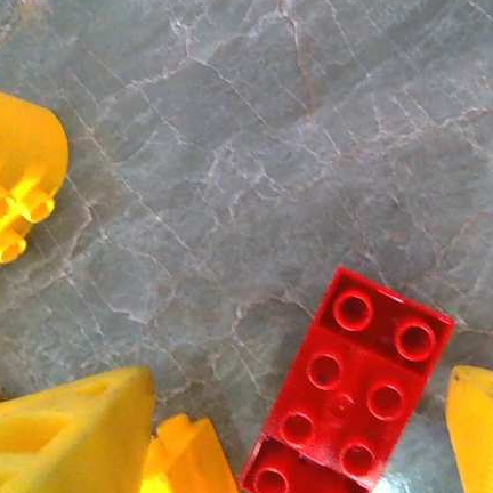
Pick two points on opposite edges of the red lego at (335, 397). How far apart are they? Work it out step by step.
Actual size ≈ 3.0 cm
Edge pixels: (288, 375), (402, 430)
Size in the image = √((402 − 288)² + (430 − 375)²) = 127 px
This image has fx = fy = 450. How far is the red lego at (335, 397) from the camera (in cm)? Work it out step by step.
Distance from the camera = focal length × actual size ÷ size in the image = 450 × 3.0 ÷ 127 = 10.6 cm
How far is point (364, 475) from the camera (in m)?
0.104
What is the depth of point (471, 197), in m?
0.125
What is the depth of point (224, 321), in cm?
13.5
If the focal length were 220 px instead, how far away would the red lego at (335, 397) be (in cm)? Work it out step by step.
Distance from the camera = focal length × actual size ÷ size in the image = 220 × 3.0 ÷ 127 = 5.2 cm
